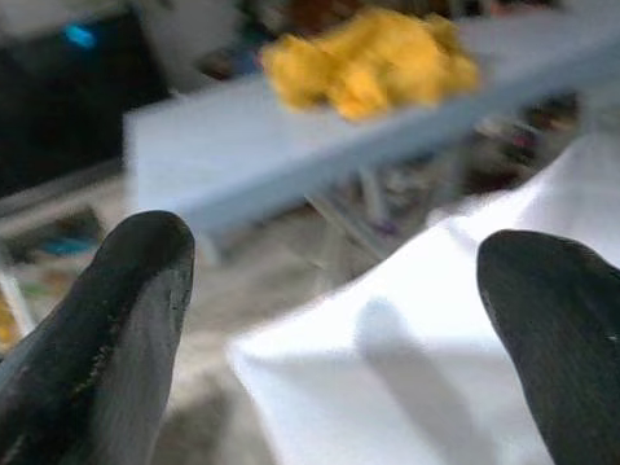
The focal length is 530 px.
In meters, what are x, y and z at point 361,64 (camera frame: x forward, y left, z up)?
(0.680, -0.068, 0.220)

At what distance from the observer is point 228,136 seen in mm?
785

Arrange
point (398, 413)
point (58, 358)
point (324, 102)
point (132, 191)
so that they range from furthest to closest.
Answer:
point (324, 102)
point (132, 191)
point (398, 413)
point (58, 358)

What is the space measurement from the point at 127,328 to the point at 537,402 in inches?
2.46

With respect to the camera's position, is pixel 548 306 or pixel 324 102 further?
pixel 324 102

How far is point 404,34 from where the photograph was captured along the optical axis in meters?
0.70

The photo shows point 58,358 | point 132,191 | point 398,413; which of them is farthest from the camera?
point 132,191

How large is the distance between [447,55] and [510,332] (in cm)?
64.7

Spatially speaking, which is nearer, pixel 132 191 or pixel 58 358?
pixel 58 358

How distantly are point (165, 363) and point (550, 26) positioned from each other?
0.98 meters

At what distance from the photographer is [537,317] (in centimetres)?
8.2

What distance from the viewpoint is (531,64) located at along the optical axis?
720 mm

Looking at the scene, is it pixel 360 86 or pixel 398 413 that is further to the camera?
pixel 360 86

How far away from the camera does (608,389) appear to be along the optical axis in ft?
0.22

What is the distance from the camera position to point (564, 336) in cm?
7.5

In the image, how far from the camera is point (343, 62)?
75.6 cm

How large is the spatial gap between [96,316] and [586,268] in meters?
0.07

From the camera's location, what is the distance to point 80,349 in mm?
61

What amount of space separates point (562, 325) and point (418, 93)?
61.3 centimetres

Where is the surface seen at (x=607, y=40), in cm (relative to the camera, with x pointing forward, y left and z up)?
(79.6, -45.9, 29.6)

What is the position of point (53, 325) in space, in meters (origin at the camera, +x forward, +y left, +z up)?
(0.063, 0.031, -0.011)

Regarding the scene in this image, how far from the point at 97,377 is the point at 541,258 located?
0.07 m

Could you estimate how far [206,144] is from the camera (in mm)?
772
